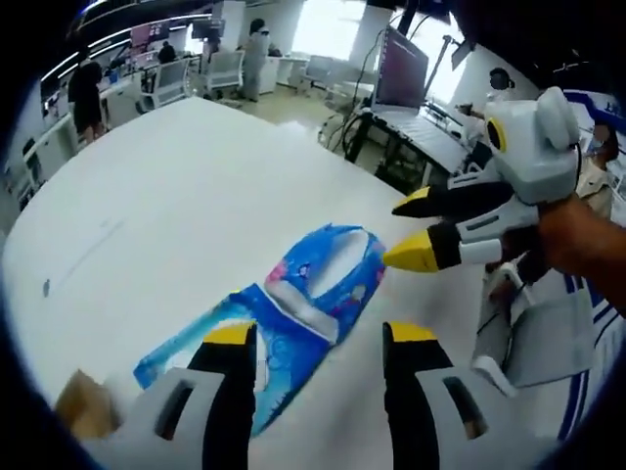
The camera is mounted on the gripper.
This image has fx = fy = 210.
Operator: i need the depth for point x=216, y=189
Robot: Along the camera's viewing axis, point x=216, y=189 is 0.314 metres out.
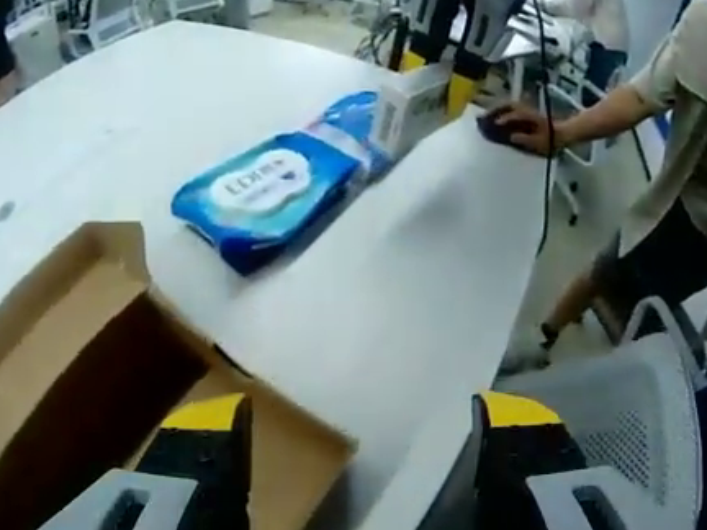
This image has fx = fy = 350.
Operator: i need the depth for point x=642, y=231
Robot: Along the camera's viewing axis, point x=642, y=231 is 0.542 metres out.
